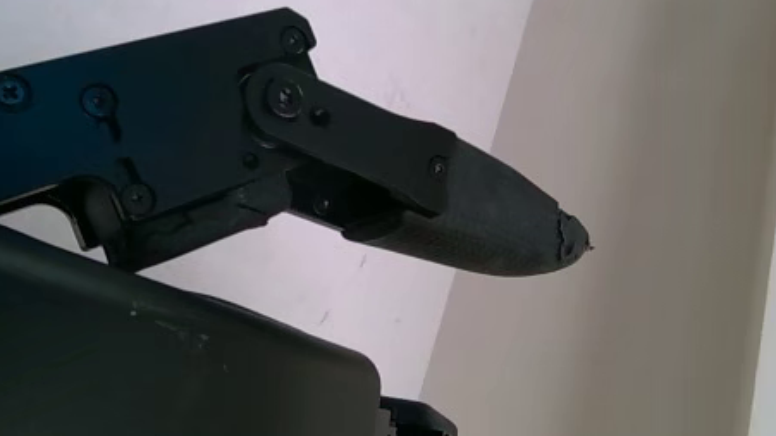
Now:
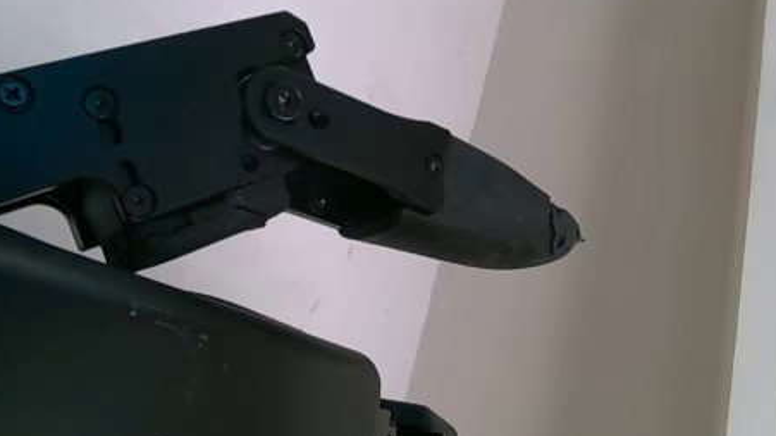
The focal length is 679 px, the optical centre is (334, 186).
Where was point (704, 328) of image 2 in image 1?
[724, 353]
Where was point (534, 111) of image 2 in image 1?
[555, 122]
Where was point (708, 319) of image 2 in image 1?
[728, 344]
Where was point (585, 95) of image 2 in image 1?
[609, 109]
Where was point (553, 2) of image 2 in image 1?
[578, 12]
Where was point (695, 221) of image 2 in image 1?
[719, 242]
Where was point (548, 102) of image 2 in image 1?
[569, 114]
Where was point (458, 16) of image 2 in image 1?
[482, 23]
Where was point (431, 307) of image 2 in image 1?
[442, 319]
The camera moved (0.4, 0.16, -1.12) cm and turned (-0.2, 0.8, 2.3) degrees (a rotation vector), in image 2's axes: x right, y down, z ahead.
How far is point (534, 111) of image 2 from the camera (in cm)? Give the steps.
Match in image 1: (555, 122)
Lens distortion: small
Corrected for the turn = (555, 122) rotated by (0.2, -0.8, -2.3) degrees = (542, 111)
Disparity in x = 542 − 534 = 8 px, too small to triangulate
Depth by eye ≈ 61.5 cm
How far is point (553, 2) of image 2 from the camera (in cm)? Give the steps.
Match in image 1: (578, 12)
Lens distortion: small
Corrected for the turn = (578, 12) rotated by (0.2, -0.8, -2.3) degrees = (560, 1)
Disparity in x = 560 − 553 = 7 px, too small to triangulate
Depth by eye ≈ 64.2 cm
